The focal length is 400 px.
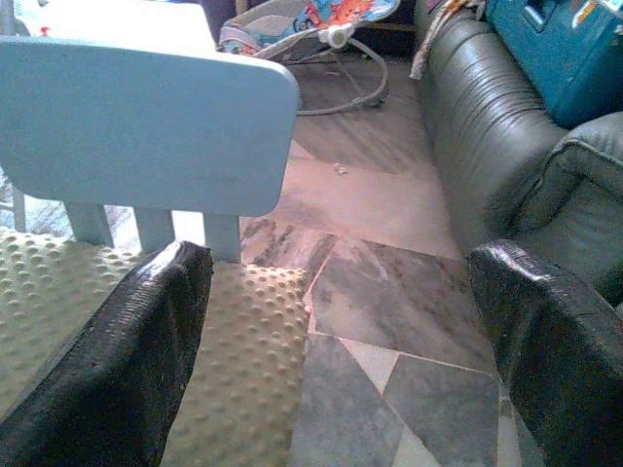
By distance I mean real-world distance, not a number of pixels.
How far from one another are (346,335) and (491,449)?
350 mm

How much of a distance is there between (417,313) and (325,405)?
0.992 ft

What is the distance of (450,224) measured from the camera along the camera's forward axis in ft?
3.664

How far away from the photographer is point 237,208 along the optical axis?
486mm

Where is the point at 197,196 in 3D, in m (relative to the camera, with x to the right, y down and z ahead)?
(-0.138, -0.039, 0.476)

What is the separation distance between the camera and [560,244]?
63.0 centimetres

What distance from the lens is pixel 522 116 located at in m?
0.741

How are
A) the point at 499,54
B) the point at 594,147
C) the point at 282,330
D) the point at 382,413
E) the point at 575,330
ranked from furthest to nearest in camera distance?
the point at 499,54
the point at 382,413
the point at 594,147
the point at 282,330
the point at 575,330

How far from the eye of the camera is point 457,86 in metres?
0.969

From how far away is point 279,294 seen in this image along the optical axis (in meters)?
0.493

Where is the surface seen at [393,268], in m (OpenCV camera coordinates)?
(0.210, 0.100, 1.004)

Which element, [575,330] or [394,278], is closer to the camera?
[575,330]

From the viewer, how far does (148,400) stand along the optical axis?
68mm

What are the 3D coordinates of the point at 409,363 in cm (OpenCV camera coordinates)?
(21.1, 29.0, 84.5)

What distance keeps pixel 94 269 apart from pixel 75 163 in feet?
0.415

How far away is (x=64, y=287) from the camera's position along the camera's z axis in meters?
0.450

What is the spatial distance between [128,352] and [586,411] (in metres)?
0.074

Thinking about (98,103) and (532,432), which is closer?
(532,432)

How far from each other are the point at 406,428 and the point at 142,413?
81.1 cm

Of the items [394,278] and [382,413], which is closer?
[382,413]

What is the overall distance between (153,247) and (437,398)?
633 mm

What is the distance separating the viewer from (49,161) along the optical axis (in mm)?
452

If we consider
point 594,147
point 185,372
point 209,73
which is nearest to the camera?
point 185,372
